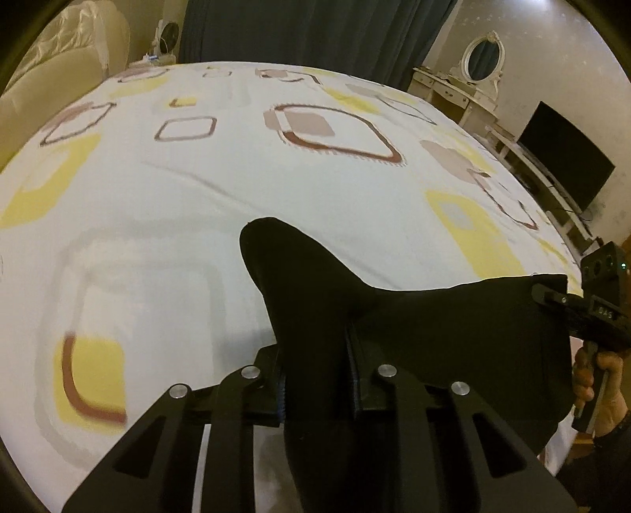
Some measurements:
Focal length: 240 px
Question: Guess how far the spot at pixel (210, 88) is from the lens. Use a full sentence.
Answer: The spot at pixel (210, 88) is at a depth of 48.5 cm.

Question: how far away is the spot at pixel (210, 88) from the spot at pixel (145, 235)
Use a full sentence.
Answer: Taking depth into account, the spot at pixel (145, 235) and the spot at pixel (210, 88) are 56.6 cm apart.

Question: How far away does the spot at pixel (415, 330) sit from the point where this was shot? Use a full sentence.
Answer: Relative to the camera, the spot at pixel (415, 330) sits at a depth of 13.0 cm.

Question: From where this photo was taken, how far away is the spot at pixel (434, 91)? Use a full sentence.
Answer: Relative to the camera, the spot at pixel (434, 91) sits at a depth of 187.9 cm.

Question: How far are the spot at pixel (415, 330) and the spot at pixel (150, 348) from each other? Use a full sentence.
Answer: The straight-line distance between the spot at pixel (415, 330) and the spot at pixel (150, 348) is 17.7 cm.

Question: What's the camera's distance to the spot at pixel (150, 348)? Use a full sentence.
Answer: The spot at pixel (150, 348) appears at a camera distance of 13.2 cm.

Question: How far is the spot at pixel (145, 235) from where the picture was taken? Use a full sentence.
Answer: The image puts the spot at pixel (145, 235) at a depth of 18.4 cm.

Question: In the actual world, the spot at pixel (434, 91) is how far from the spot at pixel (252, 211)? Use a full sentence.
Answer: Measured in 3D, the distance from the spot at pixel (434, 91) to the spot at pixel (252, 211) is 278.8 cm.

